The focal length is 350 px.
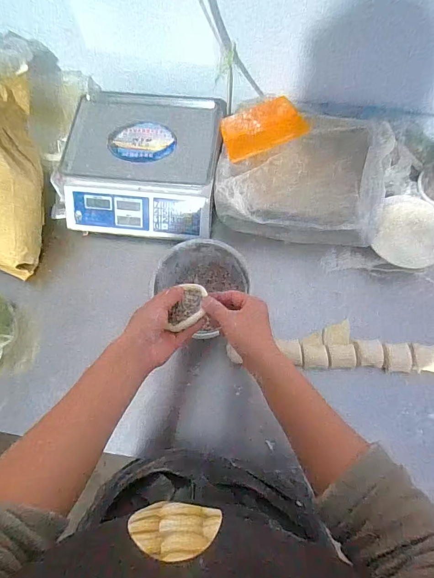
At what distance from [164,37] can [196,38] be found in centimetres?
7.6

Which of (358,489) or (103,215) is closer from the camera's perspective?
(358,489)

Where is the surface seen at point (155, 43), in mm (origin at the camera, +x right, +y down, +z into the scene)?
(-145, -575, 820)

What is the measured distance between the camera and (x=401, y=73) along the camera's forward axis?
774mm

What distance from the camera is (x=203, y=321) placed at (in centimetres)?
55.3

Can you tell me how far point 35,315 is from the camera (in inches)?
33.29

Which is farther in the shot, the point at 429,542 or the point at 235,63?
the point at 235,63

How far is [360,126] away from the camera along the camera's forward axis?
786 millimetres

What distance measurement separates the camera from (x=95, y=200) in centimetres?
79.9

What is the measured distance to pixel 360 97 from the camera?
0.831 meters

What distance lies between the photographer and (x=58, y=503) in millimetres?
354

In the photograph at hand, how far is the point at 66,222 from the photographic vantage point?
840 millimetres

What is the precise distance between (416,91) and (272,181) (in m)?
0.394

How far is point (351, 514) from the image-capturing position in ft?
1.153

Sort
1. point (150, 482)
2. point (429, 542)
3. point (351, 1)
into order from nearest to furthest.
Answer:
1. point (429, 542)
2. point (150, 482)
3. point (351, 1)

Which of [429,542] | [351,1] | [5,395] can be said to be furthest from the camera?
[5,395]

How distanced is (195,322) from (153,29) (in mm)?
703

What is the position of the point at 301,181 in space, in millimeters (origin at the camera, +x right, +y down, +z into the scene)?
(185, -236, 770)

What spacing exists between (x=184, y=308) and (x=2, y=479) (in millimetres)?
299

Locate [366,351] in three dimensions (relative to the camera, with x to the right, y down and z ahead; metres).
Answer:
(0.300, 0.126, 0.706)

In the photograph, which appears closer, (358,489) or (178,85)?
(358,489)

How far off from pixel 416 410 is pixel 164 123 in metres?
0.816

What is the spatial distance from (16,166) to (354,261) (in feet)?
2.474
